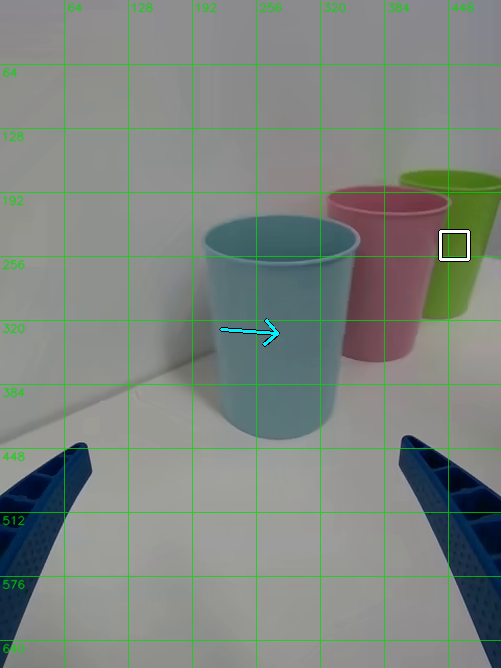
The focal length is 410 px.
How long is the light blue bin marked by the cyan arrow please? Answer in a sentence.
It comes to about 0.268 m.
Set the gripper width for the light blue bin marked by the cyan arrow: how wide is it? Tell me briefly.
About 0.146 m across.
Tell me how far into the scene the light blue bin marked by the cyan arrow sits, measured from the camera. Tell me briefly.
Roughly 0.405 m from the viewpoint.
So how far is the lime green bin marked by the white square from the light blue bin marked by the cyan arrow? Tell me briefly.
Just about 0.403 m.
